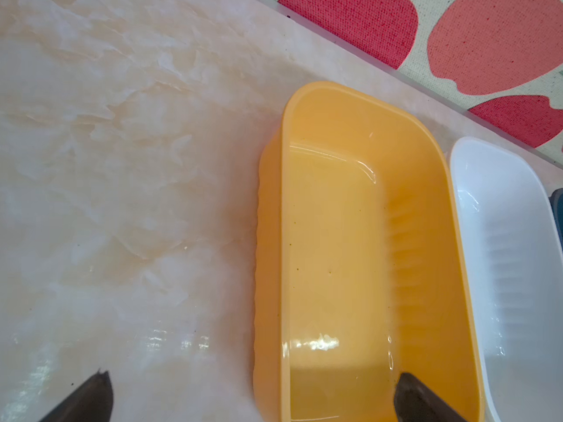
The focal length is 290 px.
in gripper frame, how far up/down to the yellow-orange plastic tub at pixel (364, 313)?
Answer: 97 mm down
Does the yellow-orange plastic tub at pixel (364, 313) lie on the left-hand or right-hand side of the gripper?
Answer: right
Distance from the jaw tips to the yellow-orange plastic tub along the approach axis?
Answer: 133 mm
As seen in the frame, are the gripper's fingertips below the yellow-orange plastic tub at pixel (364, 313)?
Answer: yes
